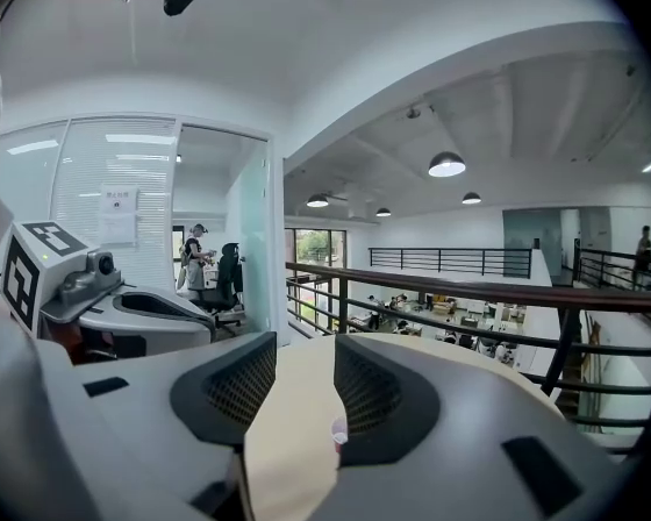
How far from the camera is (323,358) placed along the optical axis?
0.641 metres

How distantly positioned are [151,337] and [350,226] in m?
7.512

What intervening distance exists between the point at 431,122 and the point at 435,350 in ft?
14.239

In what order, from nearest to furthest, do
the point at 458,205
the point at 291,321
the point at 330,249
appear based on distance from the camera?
the point at 291,321 < the point at 458,205 < the point at 330,249

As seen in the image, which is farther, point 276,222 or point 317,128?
point 276,222

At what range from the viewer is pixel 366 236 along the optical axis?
26.271ft

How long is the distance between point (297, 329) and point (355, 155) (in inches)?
175.03

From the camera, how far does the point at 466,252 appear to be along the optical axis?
5.339 metres

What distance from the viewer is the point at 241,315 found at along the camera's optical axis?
9.286 ft

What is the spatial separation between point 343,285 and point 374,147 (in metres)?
3.830

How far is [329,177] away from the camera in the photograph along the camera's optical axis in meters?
5.427

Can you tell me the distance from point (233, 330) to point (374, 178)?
6.024m

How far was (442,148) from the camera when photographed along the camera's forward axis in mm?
3722

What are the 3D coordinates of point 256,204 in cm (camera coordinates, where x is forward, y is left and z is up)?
(193.6, 81.9, 67.5)

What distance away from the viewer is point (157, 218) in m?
1.051

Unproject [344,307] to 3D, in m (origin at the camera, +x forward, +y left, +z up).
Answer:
(1.398, -0.156, -0.378)

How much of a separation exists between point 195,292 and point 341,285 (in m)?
1.878

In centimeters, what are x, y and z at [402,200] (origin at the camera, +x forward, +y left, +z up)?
(656.9, -309.9, 233.9)

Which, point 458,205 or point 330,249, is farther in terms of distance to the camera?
point 330,249

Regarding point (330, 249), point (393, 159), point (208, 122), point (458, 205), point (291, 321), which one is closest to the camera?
point (208, 122)

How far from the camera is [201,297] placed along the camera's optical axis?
190.0 cm

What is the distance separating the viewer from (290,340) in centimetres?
202.7

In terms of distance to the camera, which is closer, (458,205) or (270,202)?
(270,202)
